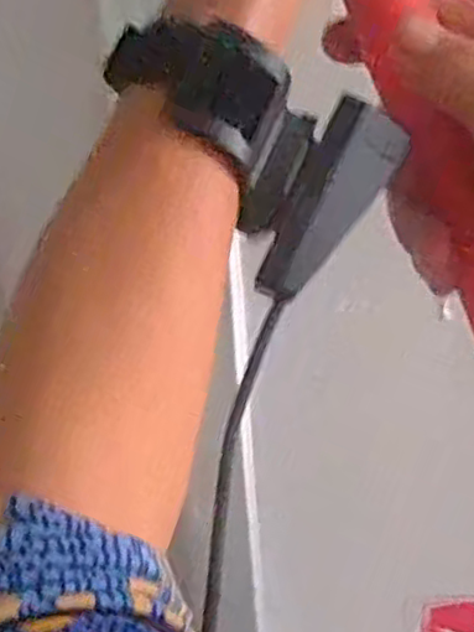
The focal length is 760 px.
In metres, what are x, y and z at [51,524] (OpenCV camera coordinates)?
(-0.051, 0.057, 0.199)

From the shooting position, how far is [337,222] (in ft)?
0.963

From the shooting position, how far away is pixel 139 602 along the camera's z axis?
0.657 feet

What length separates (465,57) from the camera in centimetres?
28.7

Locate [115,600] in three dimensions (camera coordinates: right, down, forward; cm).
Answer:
(-3.3, 7.6, 19.5)

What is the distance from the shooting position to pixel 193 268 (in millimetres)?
266

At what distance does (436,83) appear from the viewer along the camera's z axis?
0.288m

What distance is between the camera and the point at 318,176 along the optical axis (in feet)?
0.947

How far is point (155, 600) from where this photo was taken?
0.206 metres

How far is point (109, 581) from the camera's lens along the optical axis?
0.197 meters

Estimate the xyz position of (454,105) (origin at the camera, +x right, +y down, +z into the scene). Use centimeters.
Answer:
(7.4, -7.0, 28.8)

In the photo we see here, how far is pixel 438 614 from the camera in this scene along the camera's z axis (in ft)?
1.764
